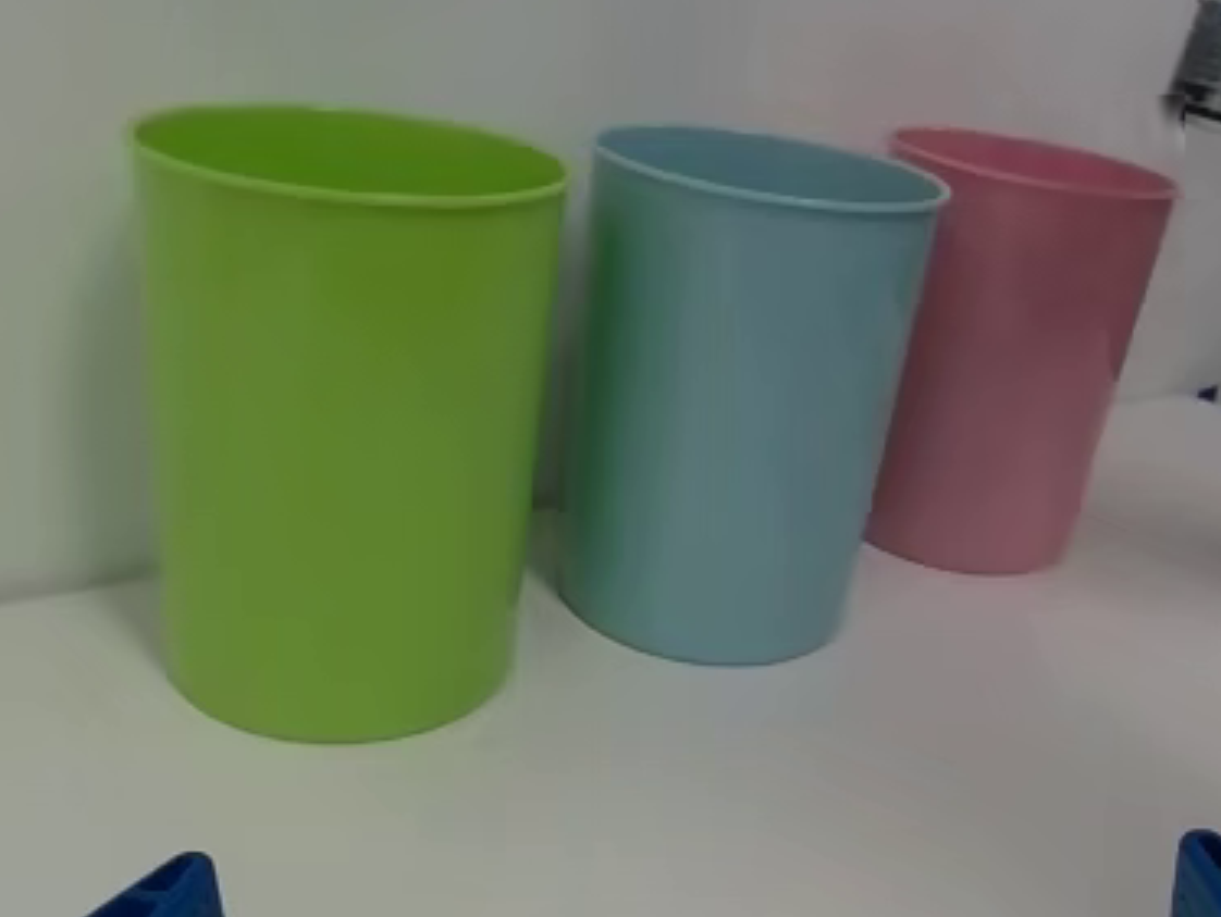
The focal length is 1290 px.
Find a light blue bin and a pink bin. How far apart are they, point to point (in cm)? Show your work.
Light blue bin: pixel (739, 357), depth ≈ 51.5 cm
Pink bin: pixel (1033, 298), depth ≈ 62.6 cm
Difference in the image plane ≈ 15.2 cm
Depth difference = 62.6 - 51.5 = 11.1 cm
Straight-line distance = sqrt(difference in the image plane^2 + depth difference^2) = sqrt(15.2^2 + 11.1^2) = 18.8 cm
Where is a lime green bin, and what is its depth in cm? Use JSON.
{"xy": [347, 376], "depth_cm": 42.8}
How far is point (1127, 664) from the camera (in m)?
0.63
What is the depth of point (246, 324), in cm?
42.1
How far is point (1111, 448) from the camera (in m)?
0.93
